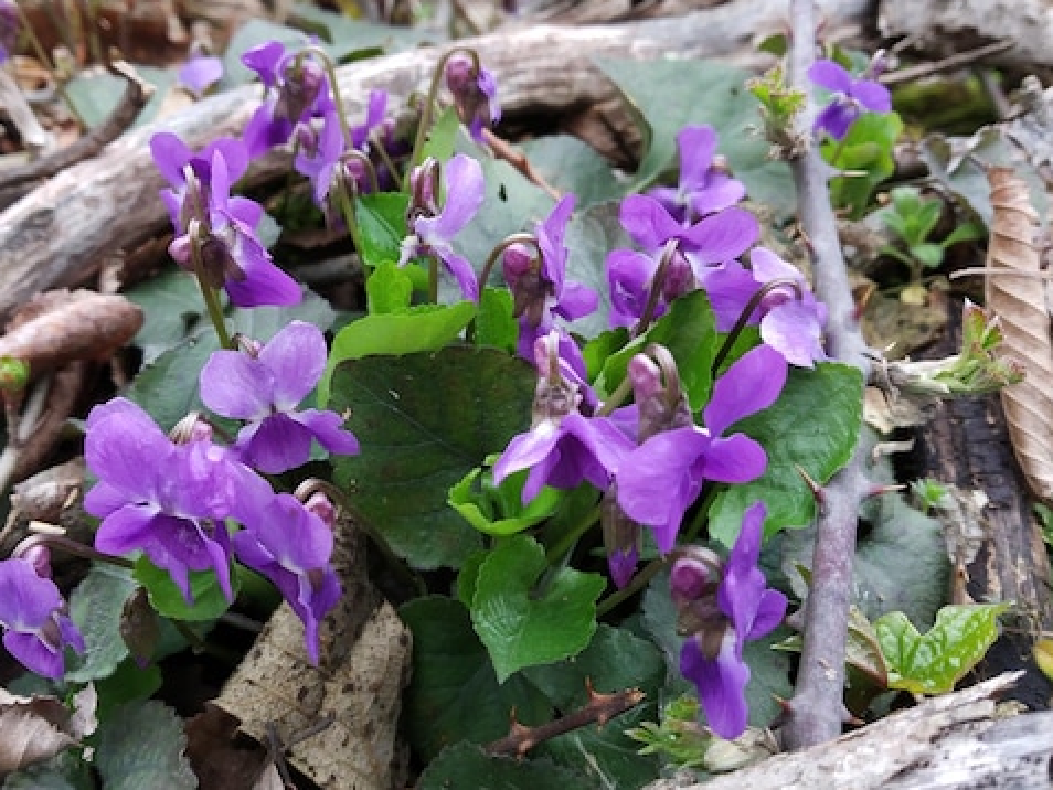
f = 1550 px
The real-world width of the green leaf at pixel (427, 440) is close to 0.9 inches.
Straight-line distance, the dry brown leaf at pixel (1027, 334) to the green leaf at pixel (427, 440): 3.4 inches.
In real life, the purple violet flower at pixel (729, 630) is about 0.8 inches long.
The distance from the camera to the purple violet flower at pixel (729, 630) is 5.6 inches.
Depth comparison of the green leaf at pixel (427, 440) and the dry brown leaf at pixel (1027, 334): the farther is the dry brown leaf.
